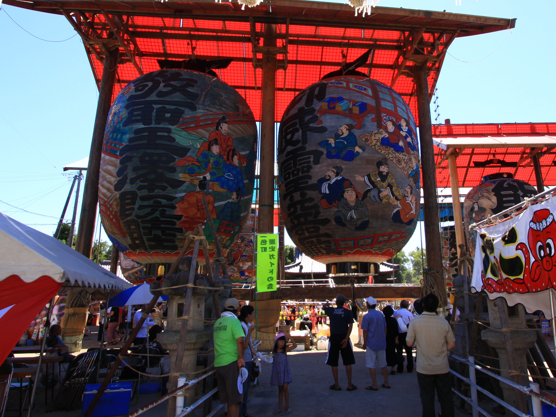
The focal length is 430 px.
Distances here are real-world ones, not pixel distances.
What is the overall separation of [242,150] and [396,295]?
4.83 metres

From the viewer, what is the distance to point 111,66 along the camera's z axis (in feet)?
35.2

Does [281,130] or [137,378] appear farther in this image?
[281,130]

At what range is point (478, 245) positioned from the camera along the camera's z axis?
192 inches

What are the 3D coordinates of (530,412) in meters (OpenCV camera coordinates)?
(2.35, 1.89, 3.87)

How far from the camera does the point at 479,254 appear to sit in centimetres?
481

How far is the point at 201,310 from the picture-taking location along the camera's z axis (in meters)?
4.85

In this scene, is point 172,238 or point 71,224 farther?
point 71,224

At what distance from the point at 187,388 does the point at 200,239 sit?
1760mm

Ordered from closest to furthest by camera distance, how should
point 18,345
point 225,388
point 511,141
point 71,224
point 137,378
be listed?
point 225,388
point 137,378
point 18,345
point 511,141
point 71,224

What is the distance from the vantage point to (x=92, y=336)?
1761cm

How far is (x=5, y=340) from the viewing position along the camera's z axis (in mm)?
3669

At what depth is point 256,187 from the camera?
17.9m

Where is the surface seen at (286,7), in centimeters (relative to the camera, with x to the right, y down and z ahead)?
(19, -440, 917)

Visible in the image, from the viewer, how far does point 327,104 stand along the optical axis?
8.43 meters

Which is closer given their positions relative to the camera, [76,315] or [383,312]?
[383,312]

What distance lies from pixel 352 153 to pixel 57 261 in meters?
5.14

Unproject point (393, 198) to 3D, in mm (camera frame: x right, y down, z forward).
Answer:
(2199, -208, 7941)

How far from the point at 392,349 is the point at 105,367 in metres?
5.11

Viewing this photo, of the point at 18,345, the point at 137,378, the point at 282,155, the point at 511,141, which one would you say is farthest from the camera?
the point at 511,141

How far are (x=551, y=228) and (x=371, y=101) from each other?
588cm

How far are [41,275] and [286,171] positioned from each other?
5.11 m

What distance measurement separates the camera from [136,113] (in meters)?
7.85
